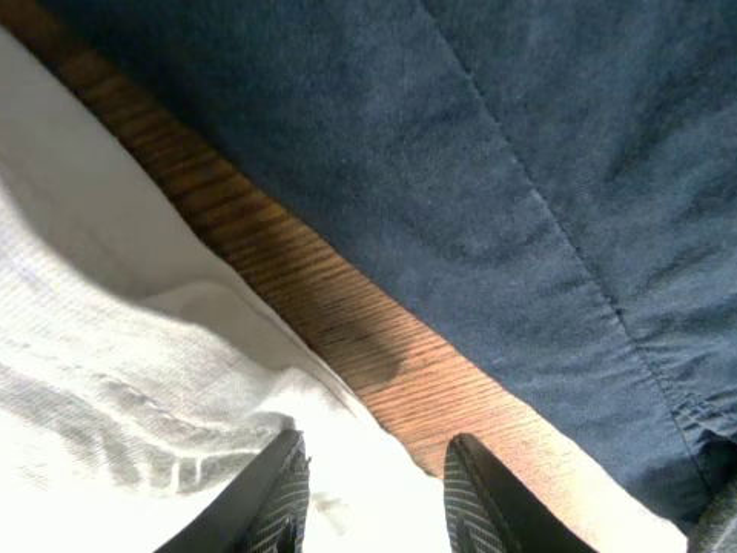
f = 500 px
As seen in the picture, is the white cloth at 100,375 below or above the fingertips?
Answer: The white cloth at 100,375 appears above the fingertips in the picture.
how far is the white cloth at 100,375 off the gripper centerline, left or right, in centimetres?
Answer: 4.5 cm to the left to line up with the white cloth at 100,375.
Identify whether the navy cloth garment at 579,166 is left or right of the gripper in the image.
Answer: It's right for the navy cloth garment at 579,166.
